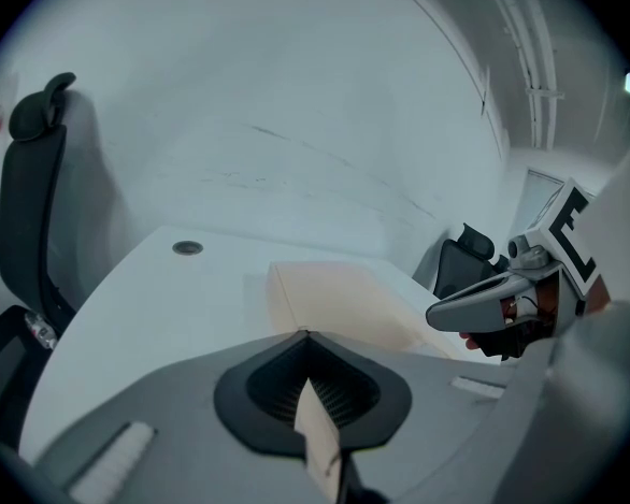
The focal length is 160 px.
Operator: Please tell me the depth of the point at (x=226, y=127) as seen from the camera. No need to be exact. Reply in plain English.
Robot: Looking through the camera, the point at (x=226, y=127) is about 320 millimeters away.
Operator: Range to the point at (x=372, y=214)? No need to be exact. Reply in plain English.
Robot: The point at (x=372, y=214) is at a depth of 634 millimeters.
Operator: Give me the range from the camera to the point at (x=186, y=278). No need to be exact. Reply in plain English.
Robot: Looking through the camera, the point at (x=186, y=278) is about 231 millimeters away.
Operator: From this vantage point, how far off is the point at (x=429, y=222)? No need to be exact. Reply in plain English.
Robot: Seen from the camera, the point at (x=429, y=222) lies at a depth of 829 millimeters.
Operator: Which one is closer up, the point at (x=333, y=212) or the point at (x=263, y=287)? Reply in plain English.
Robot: Comparing how far the point at (x=333, y=212) and the point at (x=263, y=287) are from the camera, the nearer is the point at (x=263, y=287).
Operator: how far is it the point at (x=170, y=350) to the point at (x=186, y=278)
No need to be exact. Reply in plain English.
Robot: The direct distance between the point at (x=170, y=350) and the point at (x=186, y=278) works out to 137 millimeters.
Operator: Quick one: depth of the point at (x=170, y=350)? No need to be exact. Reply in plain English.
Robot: The camera sees the point at (x=170, y=350) at a depth of 127 millimeters.
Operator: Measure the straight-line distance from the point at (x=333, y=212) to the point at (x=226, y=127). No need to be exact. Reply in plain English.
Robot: The vector from the point at (x=333, y=212) to the point at (x=226, y=127) has a length of 417 millimeters.
